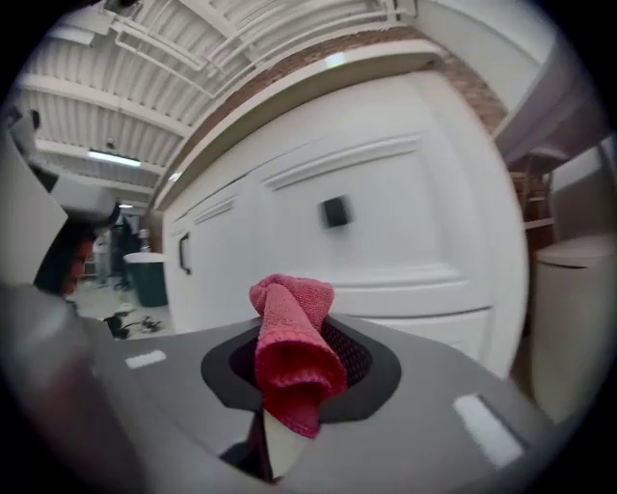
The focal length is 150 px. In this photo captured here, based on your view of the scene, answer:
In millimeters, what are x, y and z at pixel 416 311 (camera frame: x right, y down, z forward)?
(110, 68, 120)

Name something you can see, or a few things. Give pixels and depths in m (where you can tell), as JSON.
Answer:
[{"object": "white panel", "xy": [386, 241], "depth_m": 0.141}, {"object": "red cloth", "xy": [289, 352]}]

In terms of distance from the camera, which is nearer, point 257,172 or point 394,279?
point 394,279

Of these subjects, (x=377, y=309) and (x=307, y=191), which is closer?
(x=377, y=309)

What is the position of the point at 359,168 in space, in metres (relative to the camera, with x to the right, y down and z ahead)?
(0.058, -0.087, 0.151)

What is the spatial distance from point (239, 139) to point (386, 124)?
270 mm

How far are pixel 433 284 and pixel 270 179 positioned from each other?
9.54 inches

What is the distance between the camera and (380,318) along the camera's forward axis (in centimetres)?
13.8

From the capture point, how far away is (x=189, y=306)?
1.198ft

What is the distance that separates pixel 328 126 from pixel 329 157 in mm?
52

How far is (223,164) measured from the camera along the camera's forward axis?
27.2 centimetres

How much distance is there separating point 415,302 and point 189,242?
19.91 inches

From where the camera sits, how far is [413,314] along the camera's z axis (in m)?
0.122

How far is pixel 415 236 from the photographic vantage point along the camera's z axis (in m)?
0.127

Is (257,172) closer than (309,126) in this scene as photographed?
No

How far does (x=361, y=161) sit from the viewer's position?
149mm

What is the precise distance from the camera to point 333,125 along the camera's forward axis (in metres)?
0.162

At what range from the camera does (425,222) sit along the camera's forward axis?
12.2 cm
